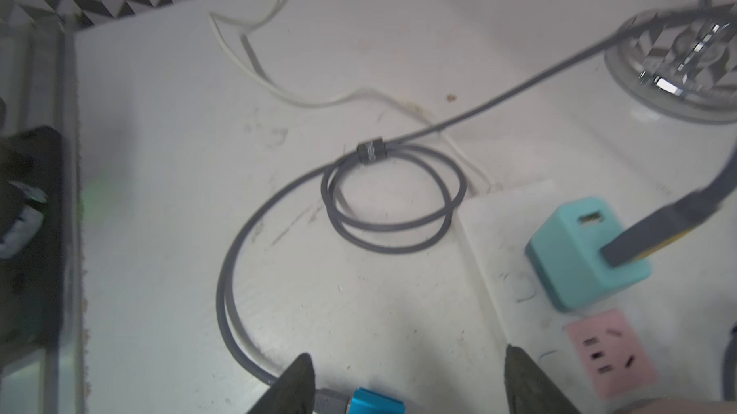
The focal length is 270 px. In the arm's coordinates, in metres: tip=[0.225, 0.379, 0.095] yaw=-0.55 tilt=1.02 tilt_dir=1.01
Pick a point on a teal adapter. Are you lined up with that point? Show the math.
Teal adapter: pixel (580, 280)
Going straight down, the gripper lands at: (386, 375)
Error right in the image ≈ 0.092 m
Error up in the image ≈ 0.036 m
Image right, in the arm's axes = (cos(yaw), sin(yaw)) = (cos(-0.55), sin(-0.55)) = (0.853, -0.523)
Image up, in the arm's axes = (-sin(yaw), cos(yaw)) = (0.523, 0.853)
Move = error right × image right + error up × image up = 0.092 × (0.853, -0.523) + 0.036 × (0.523, 0.853) = (0.097, -0.017) m
Target = tip + move = (0.225, 0.379) + (0.097, -0.017) = (0.322, 0.362) m
Length of the move = √(0.097² + (-0.017)²) = 0.098 m
Lined up (within 0.02 m)? 0.098 ≥ 0.02, so no
